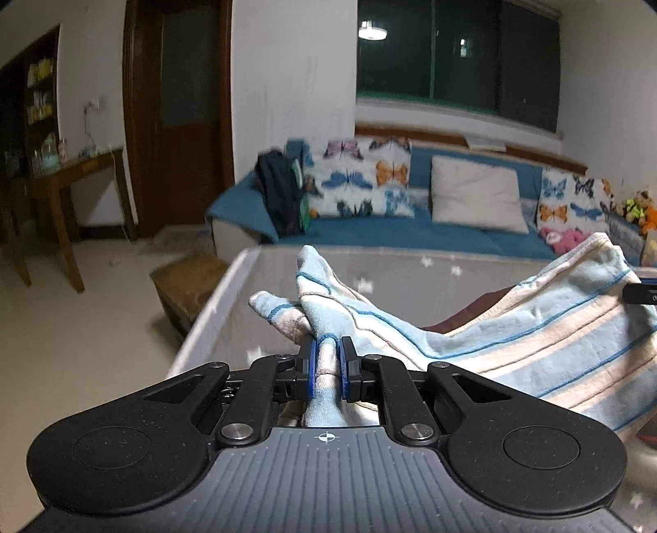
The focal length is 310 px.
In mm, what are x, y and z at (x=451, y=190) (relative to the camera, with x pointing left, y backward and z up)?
(-731, -1655, 466)

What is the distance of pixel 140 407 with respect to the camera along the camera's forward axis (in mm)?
61

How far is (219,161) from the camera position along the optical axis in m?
2.105

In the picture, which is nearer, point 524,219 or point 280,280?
point 280,280

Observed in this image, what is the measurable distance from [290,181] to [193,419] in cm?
127.3

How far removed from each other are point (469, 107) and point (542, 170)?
988 millimetres

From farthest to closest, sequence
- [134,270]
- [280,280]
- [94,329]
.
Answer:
[134,270] > [94,329] > [280,280]

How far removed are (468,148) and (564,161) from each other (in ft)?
3.276

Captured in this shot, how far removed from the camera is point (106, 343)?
1194mm

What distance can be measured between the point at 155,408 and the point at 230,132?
6.813ft

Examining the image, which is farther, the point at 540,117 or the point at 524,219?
the point at 540,117

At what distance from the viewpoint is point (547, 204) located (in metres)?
1.635

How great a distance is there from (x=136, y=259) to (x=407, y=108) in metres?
2.334

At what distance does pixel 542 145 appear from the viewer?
2170 mm

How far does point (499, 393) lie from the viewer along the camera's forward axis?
0.072 metres

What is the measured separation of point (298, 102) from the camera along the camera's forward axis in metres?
1.736

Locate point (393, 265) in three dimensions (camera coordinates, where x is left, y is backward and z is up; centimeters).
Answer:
(-10.9, -49.8, 0.6)

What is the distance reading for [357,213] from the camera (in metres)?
1.582

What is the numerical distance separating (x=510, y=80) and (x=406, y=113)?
119.8 centimetres

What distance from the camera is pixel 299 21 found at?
1451 mm

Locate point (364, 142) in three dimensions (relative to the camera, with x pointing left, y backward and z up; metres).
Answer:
(-0.215, -1.631, 0.719)

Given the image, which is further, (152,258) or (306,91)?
(152,258)

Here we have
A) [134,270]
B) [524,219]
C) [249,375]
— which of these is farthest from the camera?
[134,270]
